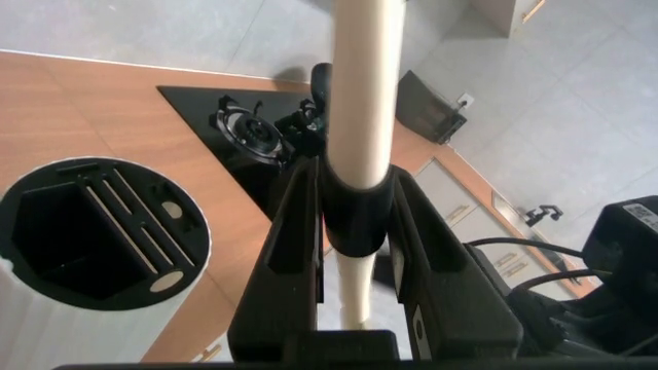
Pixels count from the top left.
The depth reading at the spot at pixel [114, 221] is 25 cm.
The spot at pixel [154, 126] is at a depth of 66 cm.
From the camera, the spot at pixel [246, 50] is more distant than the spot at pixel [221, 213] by 34 cm.
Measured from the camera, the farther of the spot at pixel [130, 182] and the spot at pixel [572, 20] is the spot at pixel [572, 20].
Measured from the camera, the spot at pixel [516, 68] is 178 cm away.
